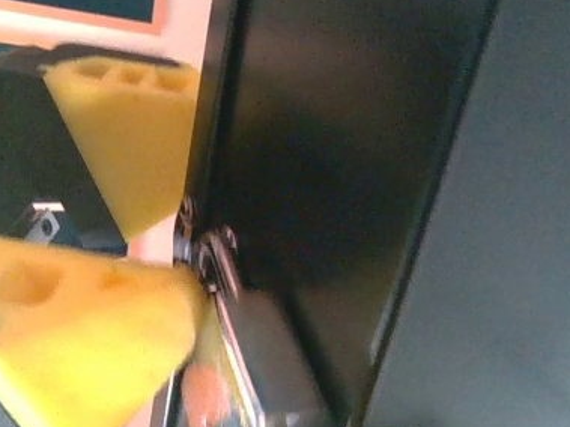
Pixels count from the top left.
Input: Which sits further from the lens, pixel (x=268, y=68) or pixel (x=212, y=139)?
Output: Pixel (x=212, y=139)
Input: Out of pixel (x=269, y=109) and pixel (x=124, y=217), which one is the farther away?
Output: Pixel (x=124, y=217)
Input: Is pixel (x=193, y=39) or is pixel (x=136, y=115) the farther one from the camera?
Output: Pixel (x=193, y=39)
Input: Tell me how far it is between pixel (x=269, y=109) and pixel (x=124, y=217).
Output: 9.1 centimeters
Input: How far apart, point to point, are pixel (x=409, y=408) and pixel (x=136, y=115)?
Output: 11.2 centimeters
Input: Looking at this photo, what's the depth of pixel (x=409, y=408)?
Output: 9.2 centimeters
